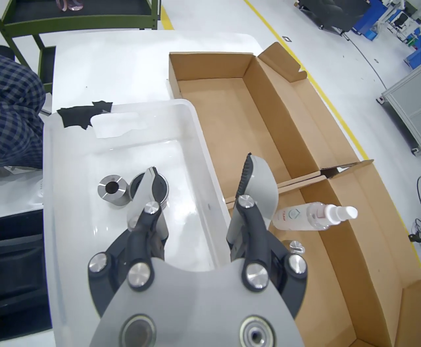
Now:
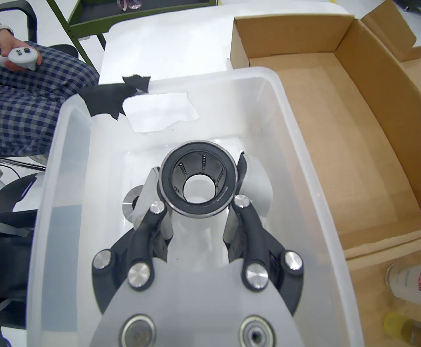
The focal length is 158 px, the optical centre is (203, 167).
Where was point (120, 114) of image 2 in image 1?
[88, 126]
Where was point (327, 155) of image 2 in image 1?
[234, 149]
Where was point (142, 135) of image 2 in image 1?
[103, 140]
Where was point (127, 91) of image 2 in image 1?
[95, 111]
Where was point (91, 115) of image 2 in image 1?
[64, 126]
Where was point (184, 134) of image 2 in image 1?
[136, 138]
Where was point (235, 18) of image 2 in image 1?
[170, 53]
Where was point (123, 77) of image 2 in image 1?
[93, 102]
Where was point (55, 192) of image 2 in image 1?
[52, 179]
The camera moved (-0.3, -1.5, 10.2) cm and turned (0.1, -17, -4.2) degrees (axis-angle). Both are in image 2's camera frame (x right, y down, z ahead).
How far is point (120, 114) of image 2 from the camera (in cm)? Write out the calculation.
In image 1: (88, 126)
Lens distortion: small
With the camera's turn undone = (88, 126) rotated by (-0.1, 17, 4.2) degrees = (151, 127)
Disparity in x = 151 − 120 = 31 px
Pixels from centre = 151 − 203 = -52 px
Depth = (focal length × move right − pixels from centre × move ahead) ÷ disparity = (158 × (-0.3) − (-52) × 10.2) ÷ 31 = (-47.4 − (-530.4)) ÷ 31 = 483 ÷ 31 = 15.6 cm
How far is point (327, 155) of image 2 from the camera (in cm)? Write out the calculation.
In image 1: (234, 149)
Lens distortion: too large to triangulate
Depth ≈ 20.5 cm
